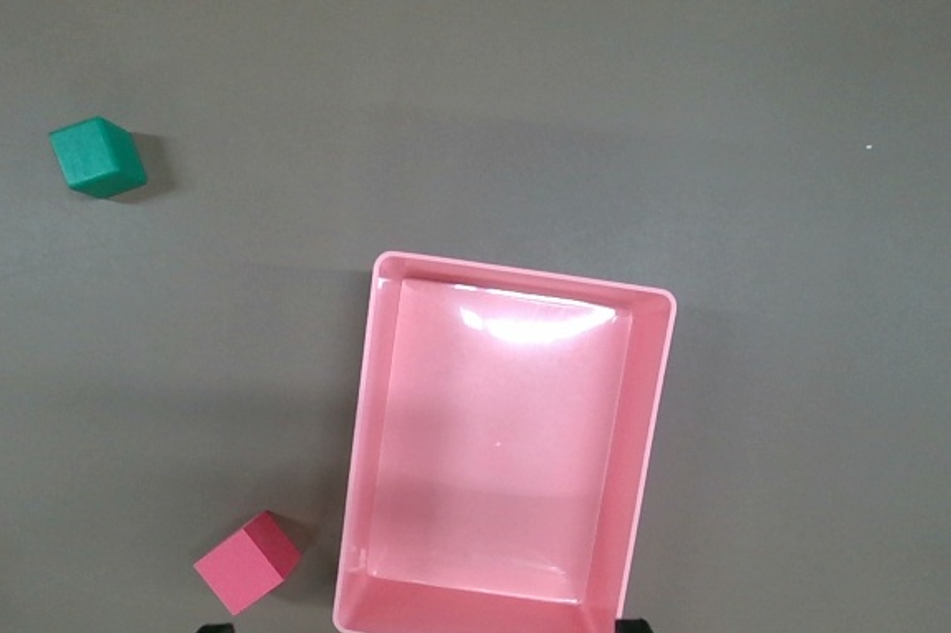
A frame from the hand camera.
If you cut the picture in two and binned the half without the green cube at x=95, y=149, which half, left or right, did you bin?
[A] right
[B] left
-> [A] right
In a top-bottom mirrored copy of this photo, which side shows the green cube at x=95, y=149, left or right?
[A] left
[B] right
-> [A] left
